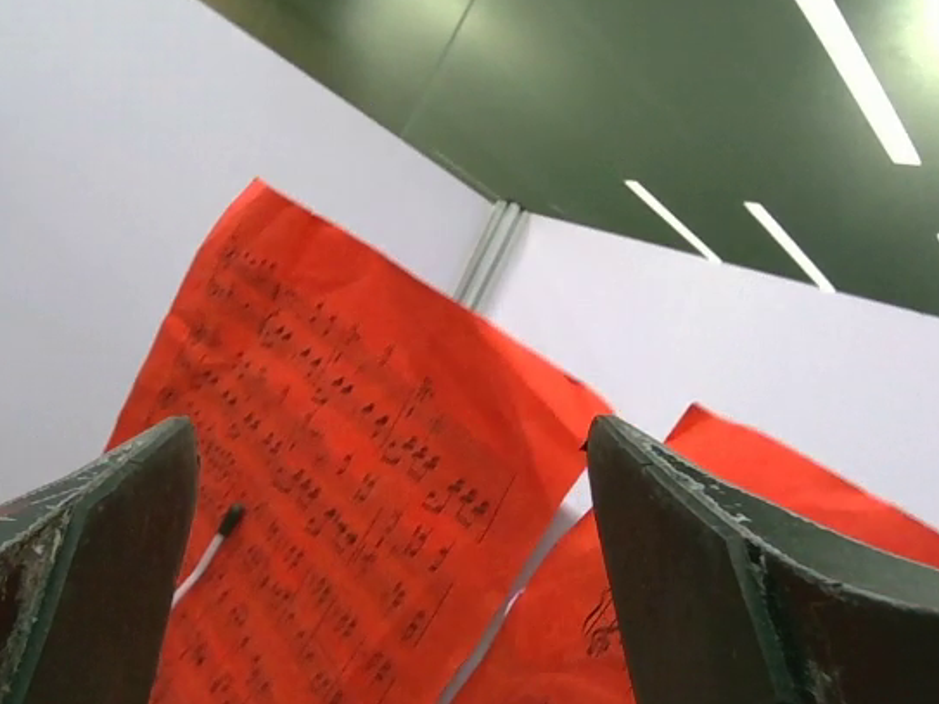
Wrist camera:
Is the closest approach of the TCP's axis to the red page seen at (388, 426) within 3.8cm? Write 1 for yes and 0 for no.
0
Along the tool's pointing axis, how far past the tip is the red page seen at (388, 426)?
Around 54mm
